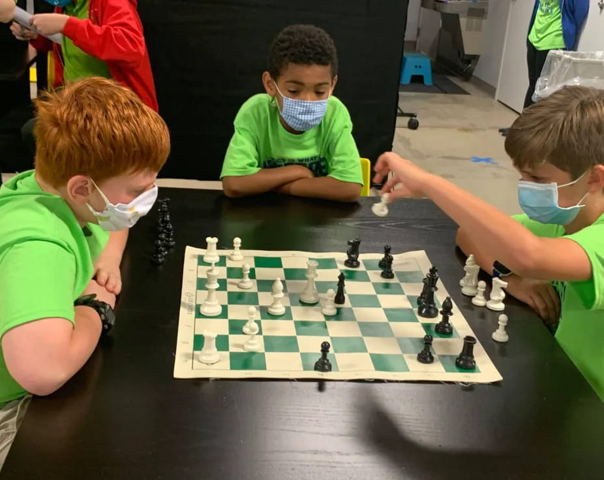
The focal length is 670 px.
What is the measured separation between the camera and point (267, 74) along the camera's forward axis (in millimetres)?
2235

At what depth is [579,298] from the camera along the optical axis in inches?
54.5

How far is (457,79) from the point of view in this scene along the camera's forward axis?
25.4ft

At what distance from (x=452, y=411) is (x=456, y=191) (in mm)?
446

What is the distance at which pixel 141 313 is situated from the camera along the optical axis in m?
1.31

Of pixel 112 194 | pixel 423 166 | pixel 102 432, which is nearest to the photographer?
pixel 102 432

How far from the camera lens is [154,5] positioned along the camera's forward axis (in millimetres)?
3518

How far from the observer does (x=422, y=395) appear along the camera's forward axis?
1.12 m

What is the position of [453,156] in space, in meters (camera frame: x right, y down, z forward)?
(1.11, -0.61, 4.90)

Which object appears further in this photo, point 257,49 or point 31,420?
point 257,49

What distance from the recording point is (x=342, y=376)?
115cm

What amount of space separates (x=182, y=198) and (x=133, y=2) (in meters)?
1.35

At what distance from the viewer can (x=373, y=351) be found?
124 centimetres

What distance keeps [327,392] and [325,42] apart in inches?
54.8

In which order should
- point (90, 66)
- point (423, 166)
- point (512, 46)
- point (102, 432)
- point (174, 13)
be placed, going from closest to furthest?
point (102, 432), point (90, 66), point (174, 13), point (423, 166), point (512, 46)

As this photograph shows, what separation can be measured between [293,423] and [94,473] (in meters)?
0.30

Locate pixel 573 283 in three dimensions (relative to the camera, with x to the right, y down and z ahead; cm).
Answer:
(54, 9, 133)

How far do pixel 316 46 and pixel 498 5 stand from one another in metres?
5.49

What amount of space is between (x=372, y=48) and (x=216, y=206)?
211 cm

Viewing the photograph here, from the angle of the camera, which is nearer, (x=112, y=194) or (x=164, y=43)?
(x=112, y=194)

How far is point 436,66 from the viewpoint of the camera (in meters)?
8.29

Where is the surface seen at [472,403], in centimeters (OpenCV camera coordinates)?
(28, 27, 111)

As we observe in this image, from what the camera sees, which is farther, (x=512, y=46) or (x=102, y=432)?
(x=512, y=46)
